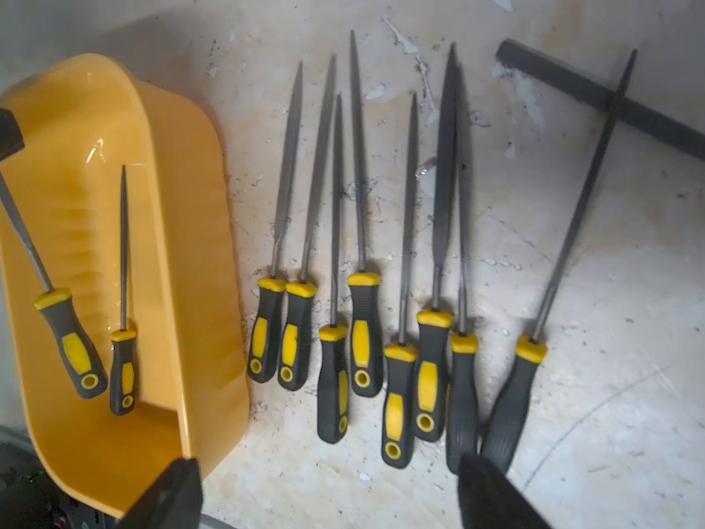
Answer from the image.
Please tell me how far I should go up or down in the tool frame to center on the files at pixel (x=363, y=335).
Down: 4.0 cm.
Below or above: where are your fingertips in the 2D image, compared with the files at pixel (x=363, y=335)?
Below.
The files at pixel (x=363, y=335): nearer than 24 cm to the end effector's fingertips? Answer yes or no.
Yes.
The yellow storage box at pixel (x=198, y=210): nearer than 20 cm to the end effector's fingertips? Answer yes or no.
Yes.
